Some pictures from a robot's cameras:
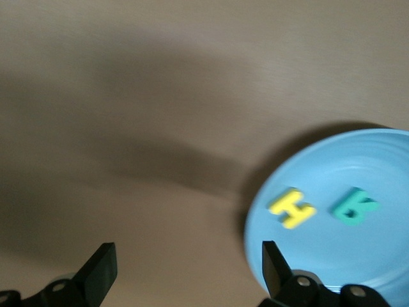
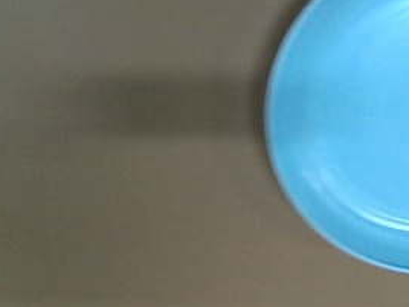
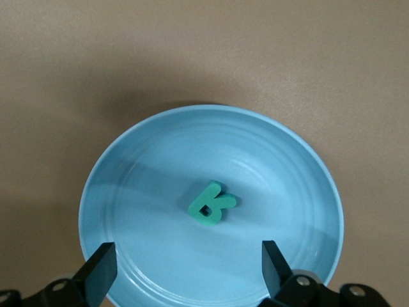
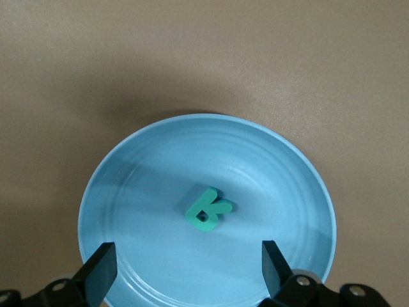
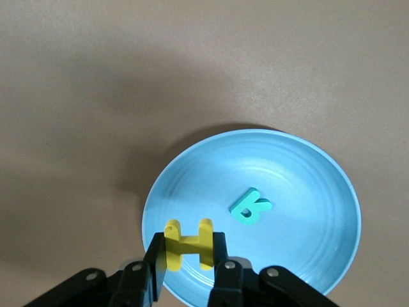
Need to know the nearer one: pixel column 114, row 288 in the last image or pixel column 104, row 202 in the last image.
Pixel column 114, row 288 in the last image.
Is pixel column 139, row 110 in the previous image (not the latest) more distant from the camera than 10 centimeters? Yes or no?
Yes.
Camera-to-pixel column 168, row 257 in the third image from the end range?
21.2 centimeters.
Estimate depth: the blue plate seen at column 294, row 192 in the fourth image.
19.6 centimeters.
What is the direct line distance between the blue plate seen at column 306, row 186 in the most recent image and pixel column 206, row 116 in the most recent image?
11.4 centimeters.
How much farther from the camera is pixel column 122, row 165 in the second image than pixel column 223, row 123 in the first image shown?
15.2 centimeters.
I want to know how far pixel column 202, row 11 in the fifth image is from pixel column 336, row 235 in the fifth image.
23.6 centimeters.
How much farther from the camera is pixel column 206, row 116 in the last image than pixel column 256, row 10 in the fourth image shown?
4.5 centimeters.
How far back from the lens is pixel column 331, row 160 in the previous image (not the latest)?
19.8 centimeters.
